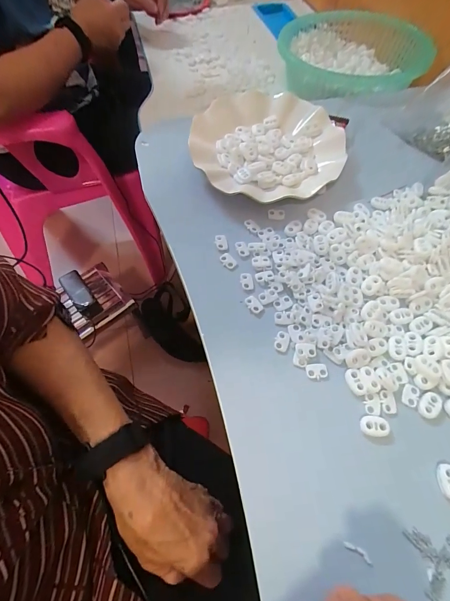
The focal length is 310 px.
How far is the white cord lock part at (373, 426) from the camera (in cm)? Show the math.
Endpoints: (360, 426), (389, 426)
Real size: about 2.3 cm
Size in the image = 389 - 360 = 29 px
Distance from the camera = focal length * real size / size in the image = 310 * 2.3 / 29 = 24.6 cm
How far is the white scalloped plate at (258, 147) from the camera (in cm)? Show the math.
Endpoints: (189, 147), (346, 147)
Real size: about 19.2 cm
Size in the image = 346 - 189 = 157 px
Distance from the camera = focal length * real size / size in the image = 310 * 19.2 / 157 = 37.9 cm
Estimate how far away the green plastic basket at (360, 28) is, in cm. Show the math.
Endpoints: (282, 59), (433, 42)
Real size: about 23.7 cm
Size in the image = sqrt((433 - 282)^2 + (59 - 42)^2) = 152 px
Distance from the camera = focal length * real size / size in the image = 310 * 23.7 / 152 = 48.3 cm
